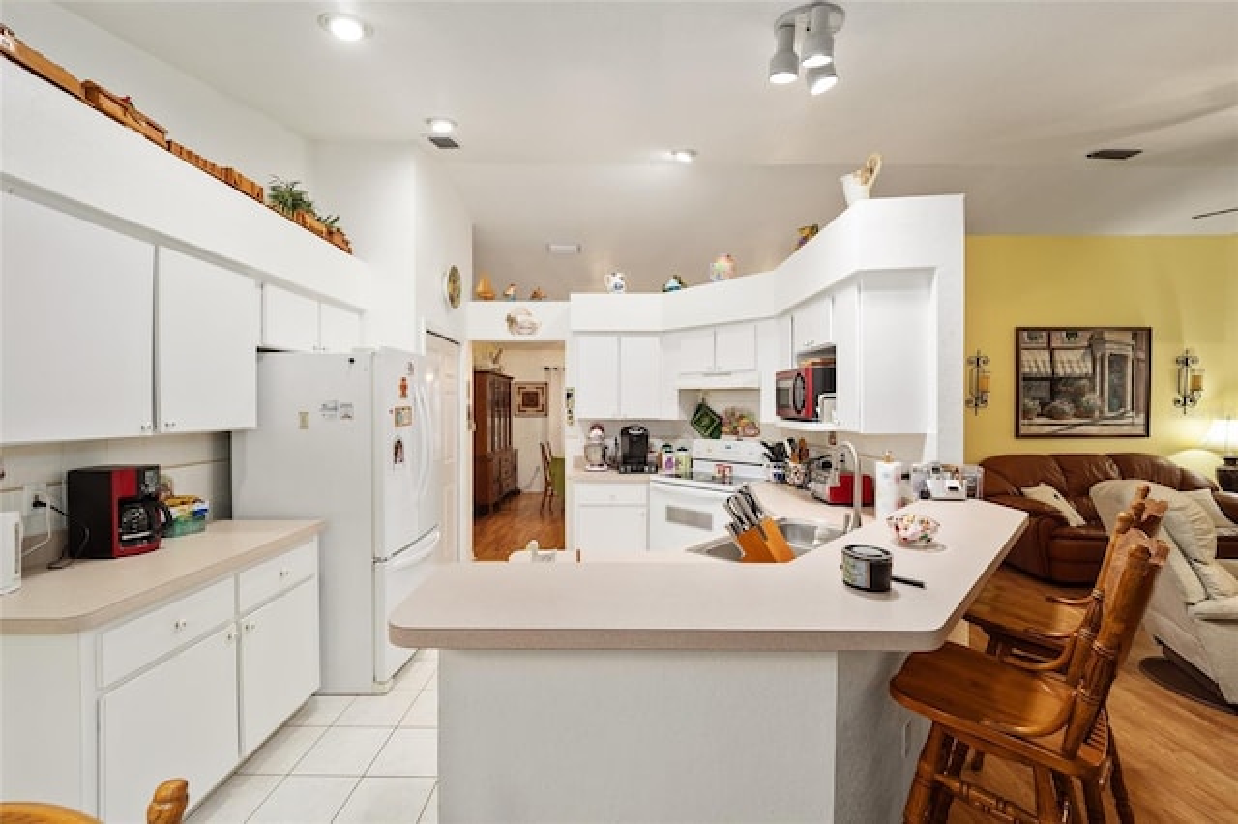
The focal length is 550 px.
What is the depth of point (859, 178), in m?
2.857
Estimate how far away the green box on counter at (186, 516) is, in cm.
232.6
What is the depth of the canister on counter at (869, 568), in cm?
135.0
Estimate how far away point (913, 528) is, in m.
1.810
